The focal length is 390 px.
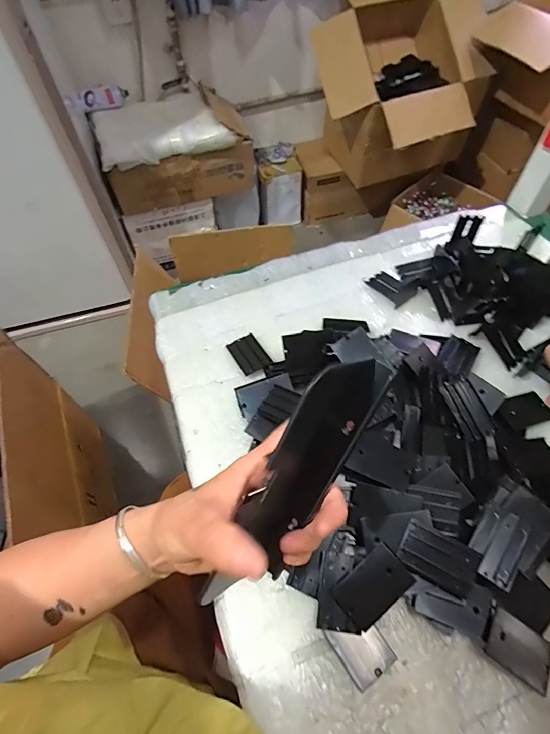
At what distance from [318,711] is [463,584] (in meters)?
0.141

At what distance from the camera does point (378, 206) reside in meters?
1.723

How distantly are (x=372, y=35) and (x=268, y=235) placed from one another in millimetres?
912

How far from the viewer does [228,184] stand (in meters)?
1.449

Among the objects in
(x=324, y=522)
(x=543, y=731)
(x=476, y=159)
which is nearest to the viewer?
(x=324, y=522)

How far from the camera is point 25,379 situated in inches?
37.80

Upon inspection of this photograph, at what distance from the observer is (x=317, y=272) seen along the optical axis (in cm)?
52.1

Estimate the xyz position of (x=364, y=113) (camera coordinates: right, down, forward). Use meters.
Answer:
(0.303, -0.857, 1.311)

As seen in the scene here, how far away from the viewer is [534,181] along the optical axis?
21.86 inches

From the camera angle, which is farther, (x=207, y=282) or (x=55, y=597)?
(x=207, y=282)

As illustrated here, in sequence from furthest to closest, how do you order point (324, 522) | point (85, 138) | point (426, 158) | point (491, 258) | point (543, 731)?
point (426, 158)
point (85, 138)
point (491, 258)
point (543, 731)
point (324, 522)

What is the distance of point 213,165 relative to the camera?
1.349m

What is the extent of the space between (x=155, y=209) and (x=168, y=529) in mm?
1435

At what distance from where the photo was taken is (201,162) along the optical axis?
1323mm

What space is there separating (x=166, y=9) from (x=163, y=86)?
23.0cm

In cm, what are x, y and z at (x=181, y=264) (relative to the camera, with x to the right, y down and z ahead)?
(-23.3, -25.5, 96.1)

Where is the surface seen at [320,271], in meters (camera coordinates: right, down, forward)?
(0.062, -0.129, 0.521)

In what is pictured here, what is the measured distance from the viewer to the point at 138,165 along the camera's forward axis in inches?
50.00

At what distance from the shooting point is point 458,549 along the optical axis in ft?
0.988

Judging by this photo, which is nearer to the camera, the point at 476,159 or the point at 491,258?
the point at 491,258

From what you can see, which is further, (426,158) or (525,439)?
(426,158)

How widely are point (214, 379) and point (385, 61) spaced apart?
60.78 inches

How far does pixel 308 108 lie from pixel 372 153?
13.24 inches
